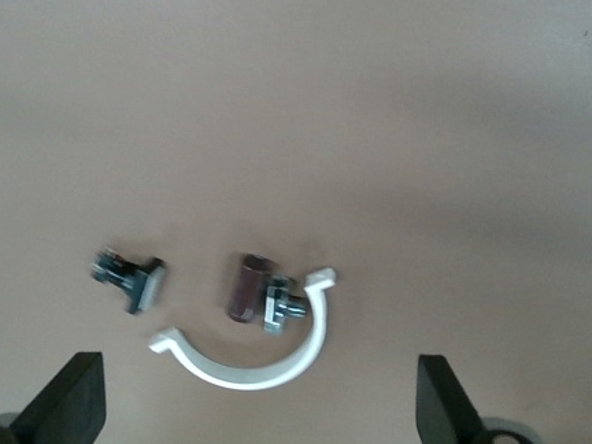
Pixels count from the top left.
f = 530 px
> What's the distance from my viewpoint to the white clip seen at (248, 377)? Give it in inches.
Looking through the camera, the white clip seen at (248, 377) is about 21.8 inches away.
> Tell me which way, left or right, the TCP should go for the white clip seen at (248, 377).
For alignment with the white clip seen at (248, 377), the direction of travel is left.
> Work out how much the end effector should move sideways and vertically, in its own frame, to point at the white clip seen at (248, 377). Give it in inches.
The alignment correction needed for the white clip seen at (248, 377) in the gripper's frame is 1.5 inches left and 6.9 inches down.
